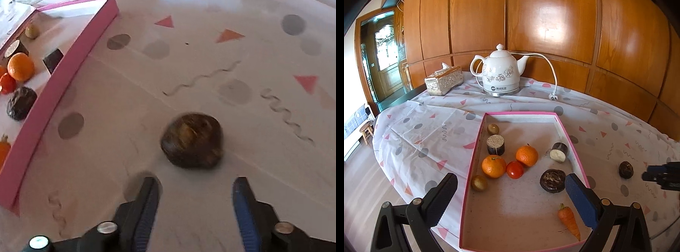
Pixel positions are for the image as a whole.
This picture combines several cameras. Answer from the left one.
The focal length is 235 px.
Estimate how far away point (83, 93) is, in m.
0.232
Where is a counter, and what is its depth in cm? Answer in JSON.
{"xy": [276, 37], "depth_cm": 25.2}
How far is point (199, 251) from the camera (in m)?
0.151
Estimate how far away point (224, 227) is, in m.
0.159
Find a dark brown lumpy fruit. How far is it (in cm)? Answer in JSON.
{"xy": [193, 146], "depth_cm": 16.9}
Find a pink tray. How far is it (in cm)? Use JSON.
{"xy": [78, 56], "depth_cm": 24.6}
